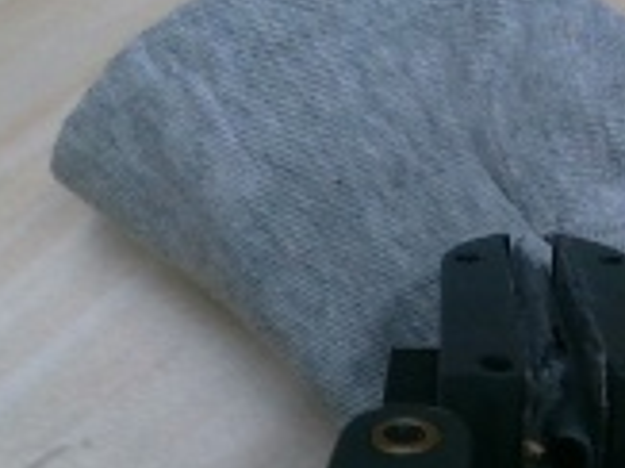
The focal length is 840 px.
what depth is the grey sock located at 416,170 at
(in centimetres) roughly 9.7cm
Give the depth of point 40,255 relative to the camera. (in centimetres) roughly 12.8cm
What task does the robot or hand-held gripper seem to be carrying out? It seems to be grasping or handling a piece of soft fabric on a flat surface.
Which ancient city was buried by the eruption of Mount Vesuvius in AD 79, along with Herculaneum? Pompeii
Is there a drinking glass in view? No, there is no drinking glass in view.
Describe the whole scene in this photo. A folded piece of grey knitted fabric lies on a pale surface that looks like wood. The black jaws of a gripper reach in from the lower right, with the cloth at their tips. The picture is somewhat blurry.
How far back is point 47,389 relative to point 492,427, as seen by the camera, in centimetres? roughly 4.8cm
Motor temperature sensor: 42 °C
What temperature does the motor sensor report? The motor sensor reports 42 °C.
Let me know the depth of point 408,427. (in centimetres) roughly 6.7cm
